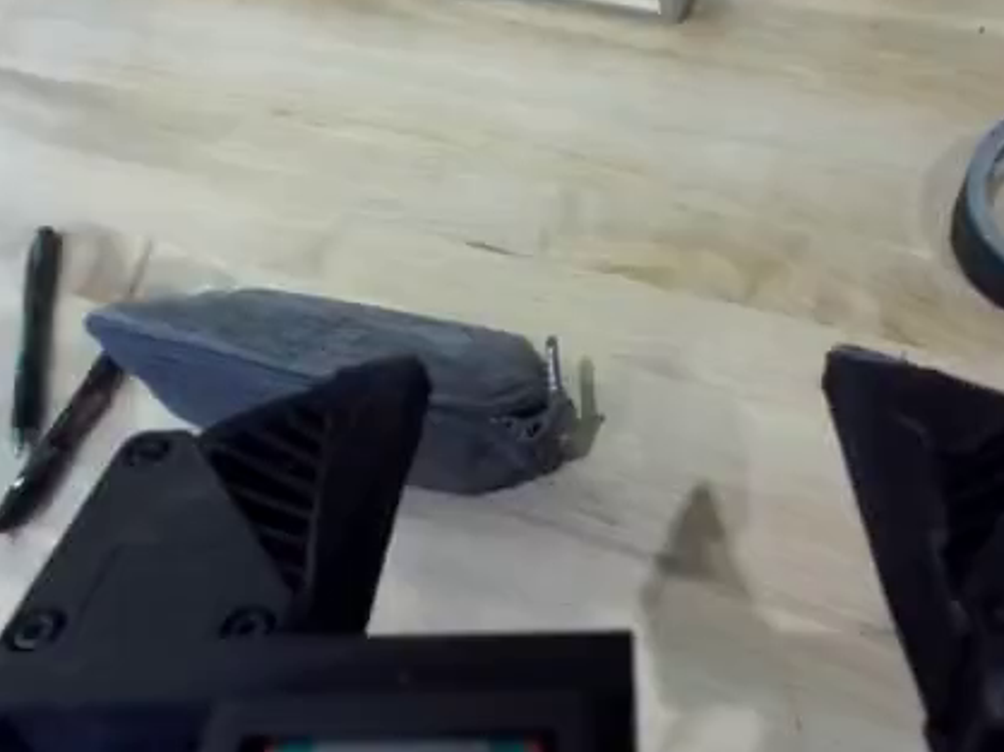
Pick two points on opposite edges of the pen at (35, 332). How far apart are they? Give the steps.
True span ≈ 14.0 cm
Endpoints: (22, 450), (47, 226)
Apparent span = sqrt((47 - 22)^2 + (450 - 226)^2) = 225 px
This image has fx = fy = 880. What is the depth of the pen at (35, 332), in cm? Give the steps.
Depth = focal length * true span / apparent span = 880 * 14.0 / 225 = 54.8 cm
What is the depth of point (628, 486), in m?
0.430
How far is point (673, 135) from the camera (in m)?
0.490
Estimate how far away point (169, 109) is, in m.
0.570
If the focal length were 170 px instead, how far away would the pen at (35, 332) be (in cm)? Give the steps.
Depth = focal length * true span / apparent span = 170 * 14.0 / 225 = 10.6 cm
